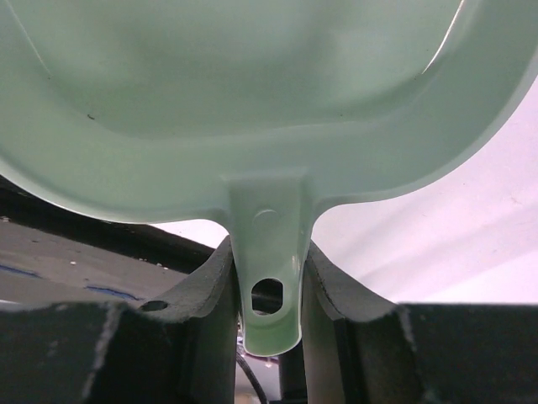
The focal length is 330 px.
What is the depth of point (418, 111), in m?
0.11
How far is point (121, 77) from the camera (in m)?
0.11
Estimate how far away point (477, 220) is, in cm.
23.9
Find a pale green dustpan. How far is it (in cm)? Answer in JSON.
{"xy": [249, 115], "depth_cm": 11.7}
